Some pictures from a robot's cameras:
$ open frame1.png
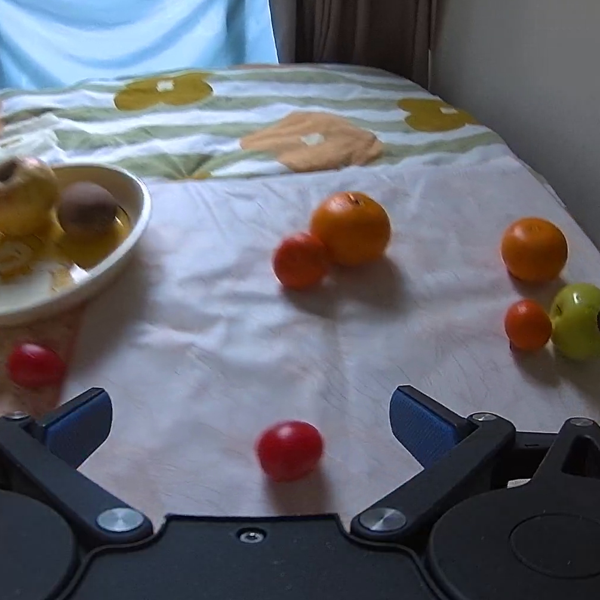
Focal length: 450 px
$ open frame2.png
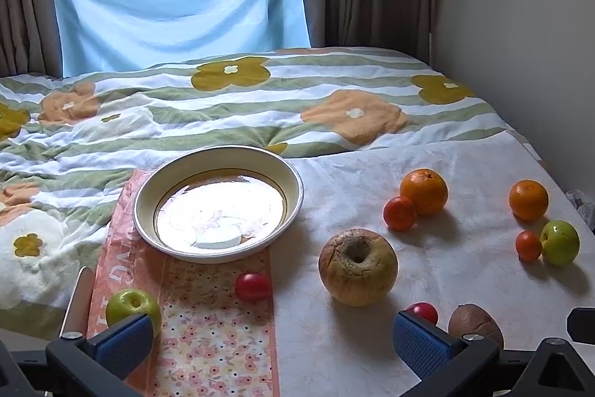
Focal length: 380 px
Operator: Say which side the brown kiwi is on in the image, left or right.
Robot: right
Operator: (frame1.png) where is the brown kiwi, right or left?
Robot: left
